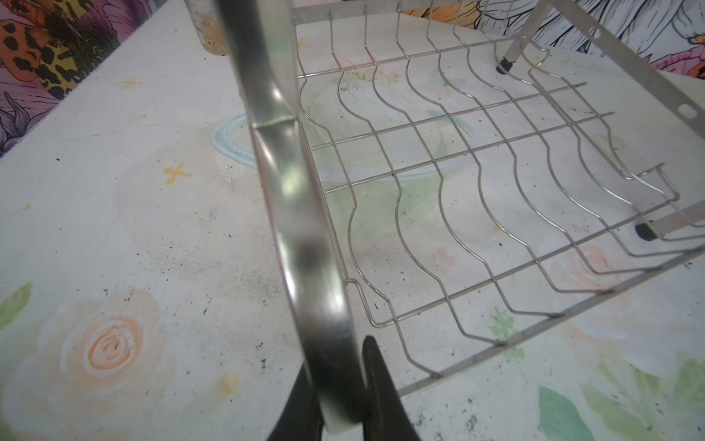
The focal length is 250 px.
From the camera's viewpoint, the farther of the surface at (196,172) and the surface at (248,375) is the surface at (196,172).
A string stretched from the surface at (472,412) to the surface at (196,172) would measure 28.0 cm.
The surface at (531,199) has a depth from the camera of 23.4 cm.
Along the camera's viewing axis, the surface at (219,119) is 25.8 cm out.
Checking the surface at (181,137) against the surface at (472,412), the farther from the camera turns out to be the surface at (181,137).
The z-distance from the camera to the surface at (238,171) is 23.2 cm.
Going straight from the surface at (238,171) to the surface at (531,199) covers 27.7 cm.
